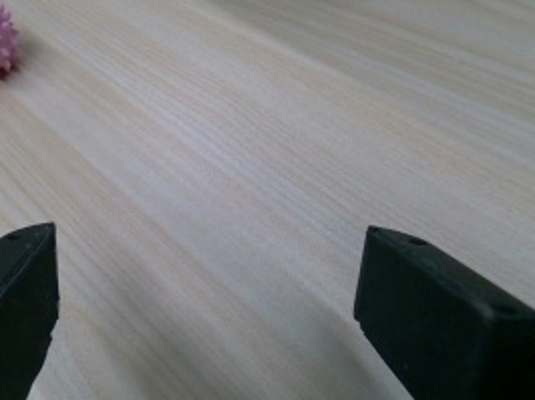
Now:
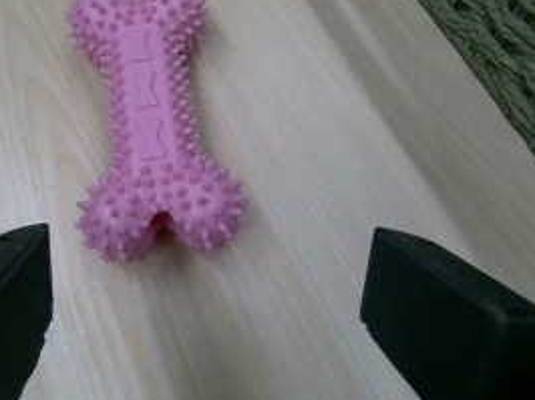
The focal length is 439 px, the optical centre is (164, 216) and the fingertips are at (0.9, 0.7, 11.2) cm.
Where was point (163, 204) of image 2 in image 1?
out of view
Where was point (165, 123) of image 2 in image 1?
out of view
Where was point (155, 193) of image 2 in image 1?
out of view
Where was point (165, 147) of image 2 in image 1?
out of view
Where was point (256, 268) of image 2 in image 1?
[51, 81]
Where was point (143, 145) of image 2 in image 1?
out of view
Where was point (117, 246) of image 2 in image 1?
out of view
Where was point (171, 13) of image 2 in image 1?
out of view
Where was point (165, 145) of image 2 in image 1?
out of view
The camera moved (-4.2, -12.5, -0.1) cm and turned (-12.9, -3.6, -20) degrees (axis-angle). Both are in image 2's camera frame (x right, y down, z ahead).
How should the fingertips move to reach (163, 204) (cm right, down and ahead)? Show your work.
Match in image 1: out of view, so can't triangulate
Depth by eye ≈ 14.6 cm
Right of the camera = (x - centre x) × depth / focal length = (163 - 164) × 14.6 / 439 = 0.0 cm
Down from the camera = (y - centre y) × depth / focal length = (204 - 216) × 14.6 / 439 = -0.4 cm
Offset = (right, down, depth) - fingertips = (0.0, -0.4, 14.6) - (0.9, 0.7, 11.2) = (-0.9, -1.1, 3.4) cm
Would the fingertips close on that exact spot? no
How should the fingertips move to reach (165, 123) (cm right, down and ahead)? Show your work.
Match in image 1: out of view, so can't triangulate
Depth by eye ≈ 15.5 cm
Right of the camera = (x - centre x) × depth / focal length = (165 - 164) × 15.5 / 439 = 0.0 cm
Down from the camera = (y - centre y) × depth / focal length = (123 - 216) × 15.5 / 439 = -3.3 cm
Offset = (right, down, depth) - fingertips = (0.0, -3.3, 15.5) - (0.9, 0.7, 11.2) = (-0.9, -4.0, 4.3) cm
Would the fingertips close on that exact spot? no
